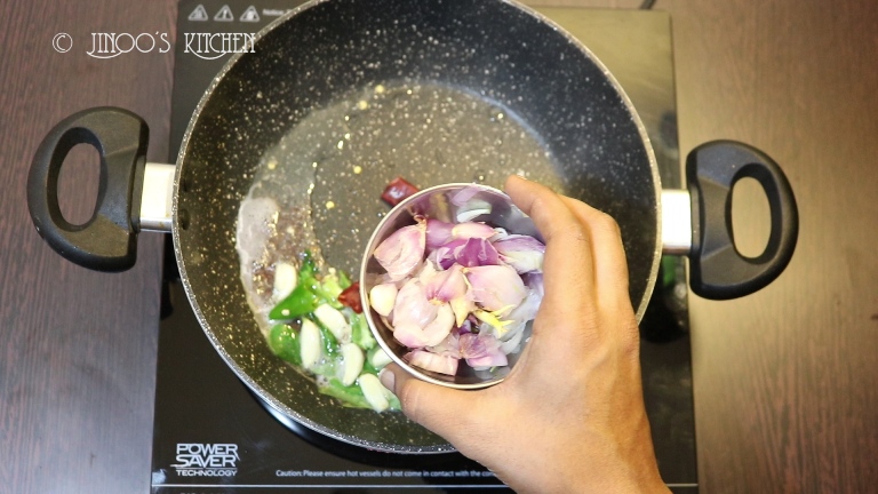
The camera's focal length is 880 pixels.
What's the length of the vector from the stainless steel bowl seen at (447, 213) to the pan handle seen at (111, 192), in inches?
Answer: 6.2 inches.
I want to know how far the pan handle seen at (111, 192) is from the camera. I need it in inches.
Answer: 16.2 inches.
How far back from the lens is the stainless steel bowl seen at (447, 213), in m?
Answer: 0.426 meters.
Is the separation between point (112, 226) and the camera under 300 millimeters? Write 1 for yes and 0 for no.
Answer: 0
